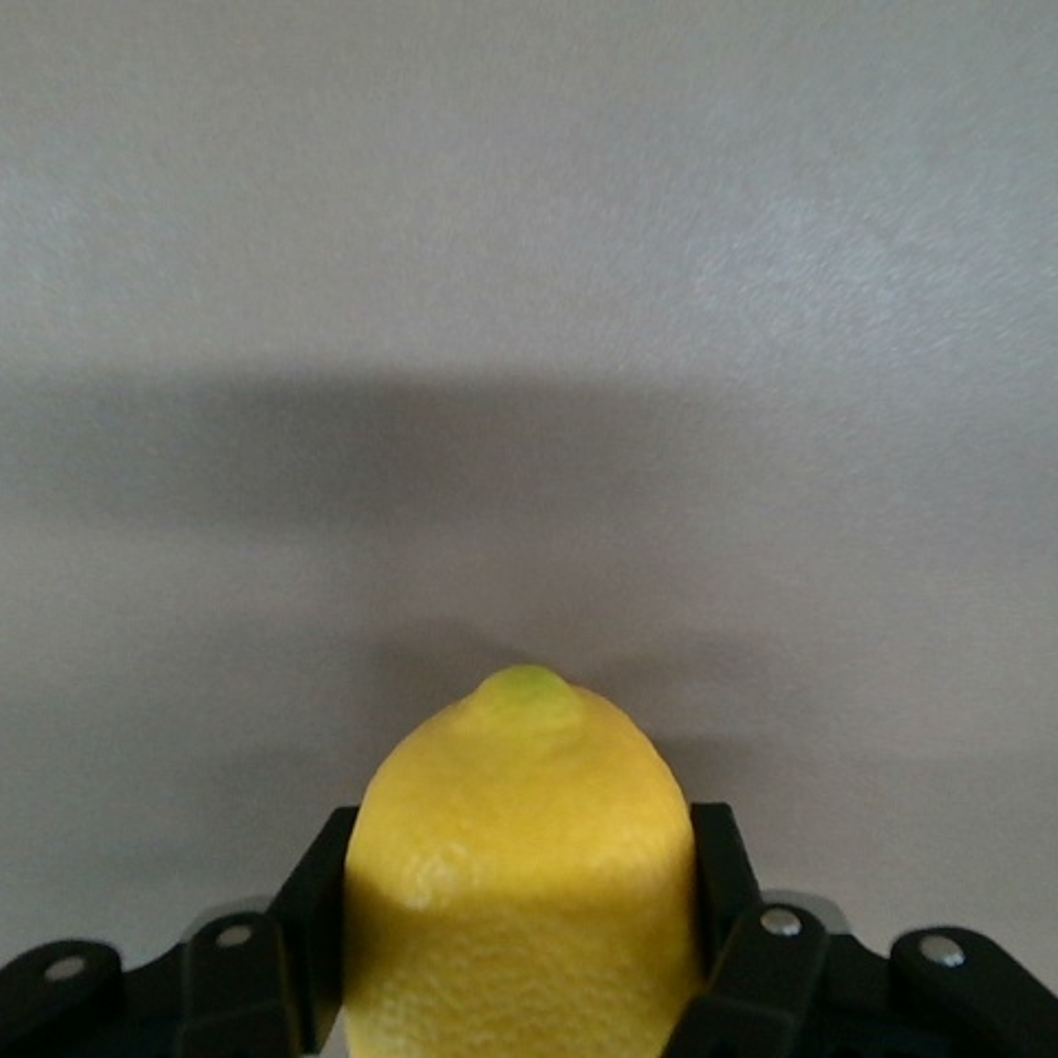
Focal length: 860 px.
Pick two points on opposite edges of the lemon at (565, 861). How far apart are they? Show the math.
Actual size: about 5.1 cm
Endpoints: (347, 861), (693, 861)
Size in the image = 693 - 347 = 346 px
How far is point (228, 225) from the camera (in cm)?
16.5
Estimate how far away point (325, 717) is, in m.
0.184
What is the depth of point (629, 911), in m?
0.116
